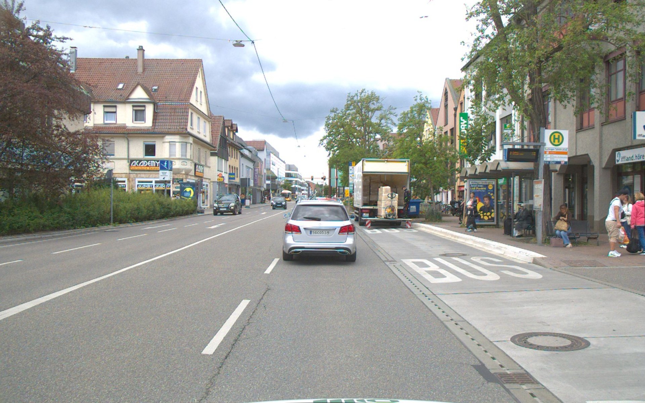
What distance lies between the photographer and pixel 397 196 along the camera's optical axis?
90.3 feet

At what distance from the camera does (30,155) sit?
25.4 meters

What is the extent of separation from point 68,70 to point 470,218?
666 inches

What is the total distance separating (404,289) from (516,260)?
4803 millimetres

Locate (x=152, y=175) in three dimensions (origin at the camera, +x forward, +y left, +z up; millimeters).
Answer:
(52032, 16865, 2045)

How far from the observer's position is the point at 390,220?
28.4 m

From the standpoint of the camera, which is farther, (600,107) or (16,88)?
(16,88)

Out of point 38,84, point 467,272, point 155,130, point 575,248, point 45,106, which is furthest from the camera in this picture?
point 155,130

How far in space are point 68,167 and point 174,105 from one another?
28387 mm

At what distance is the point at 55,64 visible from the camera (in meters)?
19.4

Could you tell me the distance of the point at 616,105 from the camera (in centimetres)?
1991

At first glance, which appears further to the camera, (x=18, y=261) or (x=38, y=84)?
(x=38, y=84)

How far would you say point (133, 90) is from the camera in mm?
54266

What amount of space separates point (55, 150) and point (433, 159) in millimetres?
21940

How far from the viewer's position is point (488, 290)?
9.09 metres

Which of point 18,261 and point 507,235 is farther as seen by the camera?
point 507,235

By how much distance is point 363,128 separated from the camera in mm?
79824

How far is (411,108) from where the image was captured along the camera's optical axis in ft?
118

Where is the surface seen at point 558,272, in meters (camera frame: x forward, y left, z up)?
(10.94, -4.65, -1.43)

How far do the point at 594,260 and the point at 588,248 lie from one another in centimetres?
322

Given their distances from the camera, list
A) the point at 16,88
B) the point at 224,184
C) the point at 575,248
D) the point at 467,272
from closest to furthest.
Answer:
1. the point at 467,272
2. the point at 575,248
3. the point at 16,88
4. the point at 224,184

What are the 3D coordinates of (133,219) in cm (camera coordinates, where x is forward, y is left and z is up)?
(3050, 1090, -116)

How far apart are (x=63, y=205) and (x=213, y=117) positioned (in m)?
49.9
